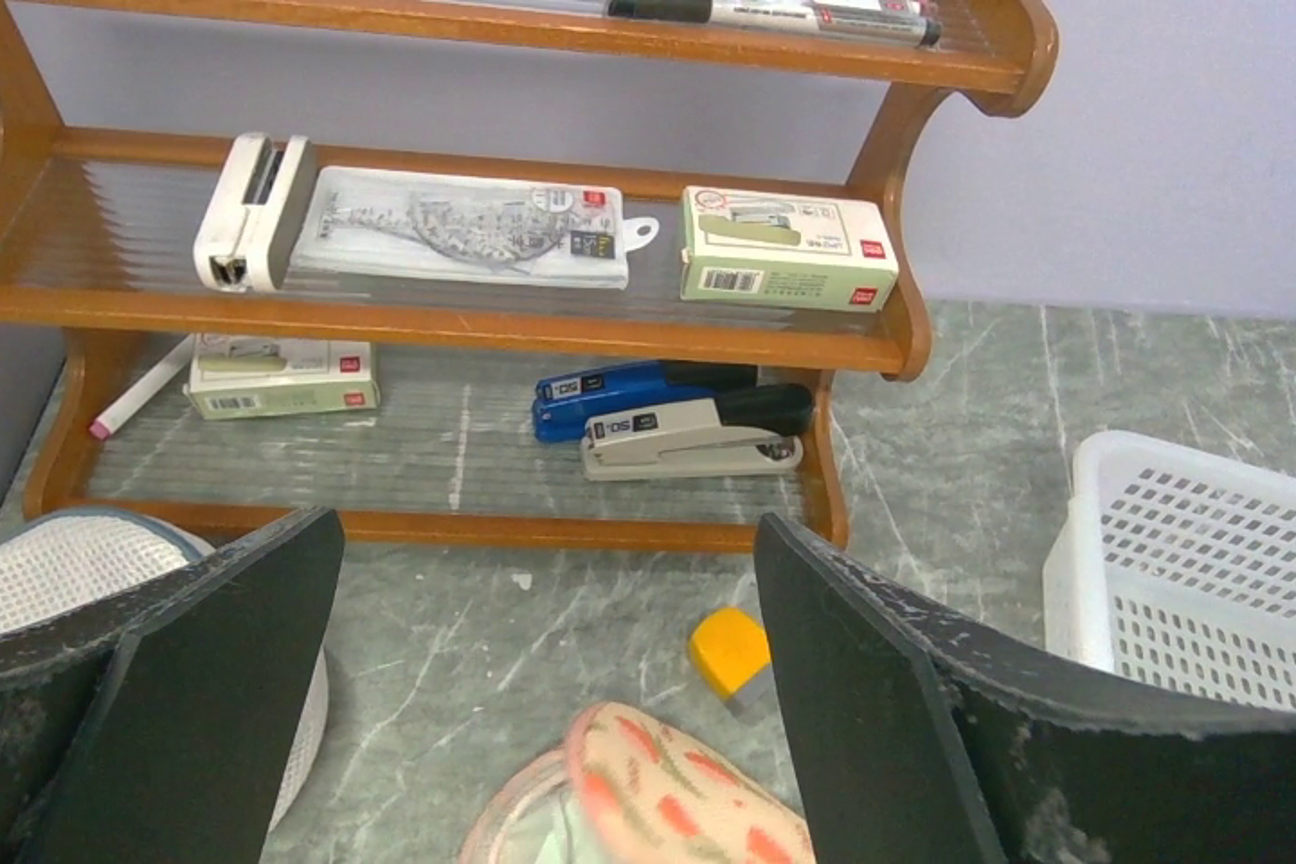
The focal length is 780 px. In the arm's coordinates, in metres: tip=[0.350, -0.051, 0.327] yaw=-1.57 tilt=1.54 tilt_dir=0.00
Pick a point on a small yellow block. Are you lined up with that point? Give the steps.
Small yellow block: at (729, 647)
Going straight down, the gripper lands at: (509, 823)
Error right in the image: about 0.121 m
Error up in the image: about 0.100 m
Image right, in the arm's axes = (cos(yaw), sin(yaw)) = (cos(-1.57), sin(-1.57)) = (0.001, -1.000)
Image up, in the arm's axes = (-sin(yaw), cos(yaw)) = (1.000, 0.001)
Move = error right * image right + error up * image up = 0.121 * (0.001, -1.000) + 0.100 * (1.000, 0.001) = (0.100, -0.121) m
New position = tip + move = (0.350, -0.051) + (0.100, -0.121) = (0.450, -0.172) m
Length of the move = sqrt(0.100^2 + (-0.121)^2) = 0.157 m
Lined up (within 0.02 m)? 0.157 >= 0.02, so no
